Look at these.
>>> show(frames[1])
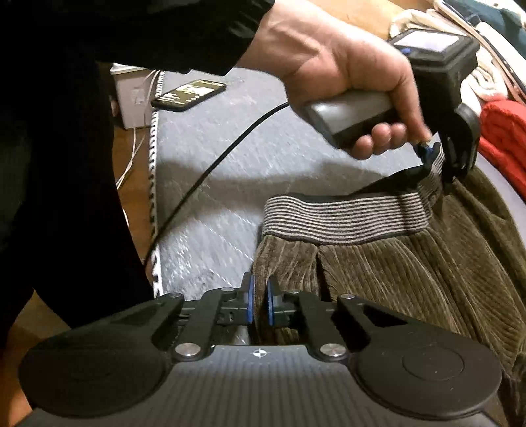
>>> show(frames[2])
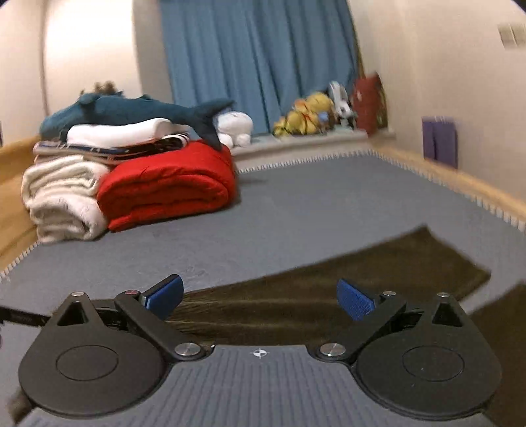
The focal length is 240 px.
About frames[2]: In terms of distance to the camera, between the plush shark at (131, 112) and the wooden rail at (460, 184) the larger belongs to the plush shark.
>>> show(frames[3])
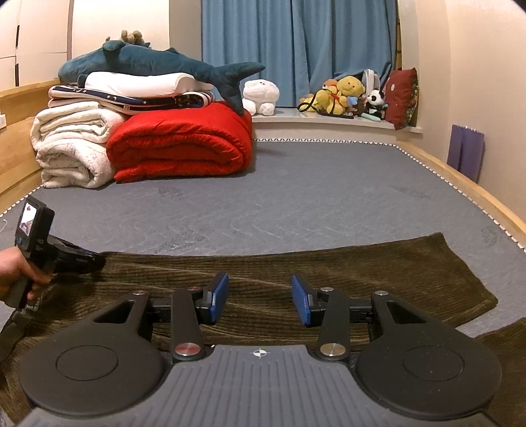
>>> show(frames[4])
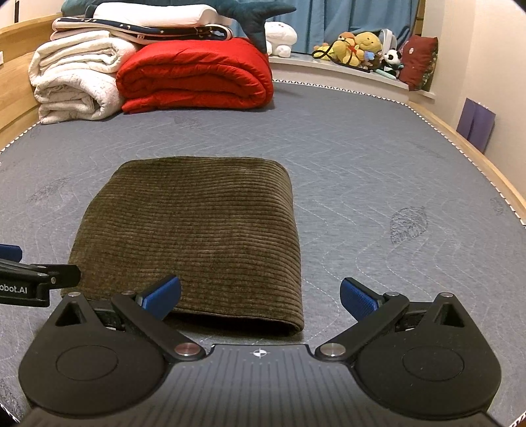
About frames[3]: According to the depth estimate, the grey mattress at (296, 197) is 28 in from the camera.
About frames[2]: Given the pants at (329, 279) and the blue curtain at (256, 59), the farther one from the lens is the blue curtain.
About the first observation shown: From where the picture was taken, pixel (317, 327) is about 3 in away.
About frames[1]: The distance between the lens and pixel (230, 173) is 12 in.
